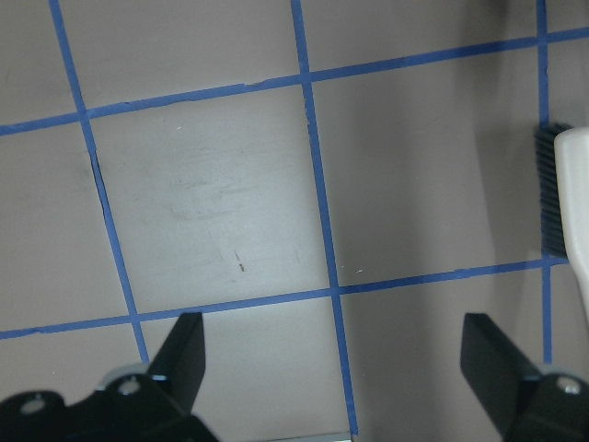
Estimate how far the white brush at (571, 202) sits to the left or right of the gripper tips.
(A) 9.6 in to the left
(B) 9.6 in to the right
(B)

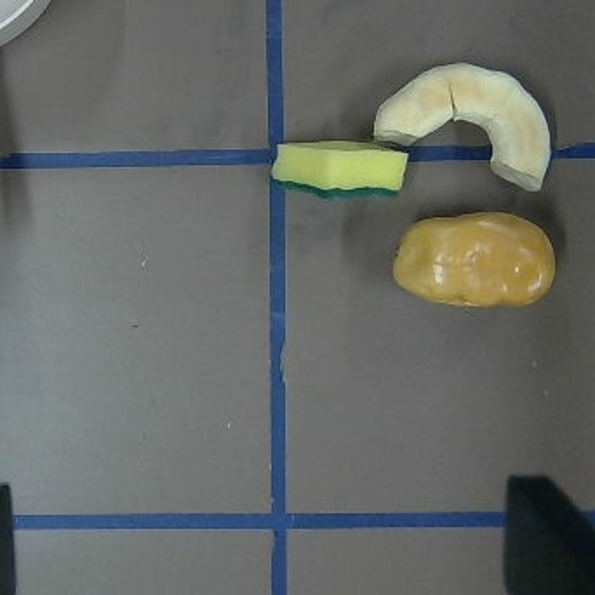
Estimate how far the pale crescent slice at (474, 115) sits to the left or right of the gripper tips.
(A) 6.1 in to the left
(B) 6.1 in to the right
(B)

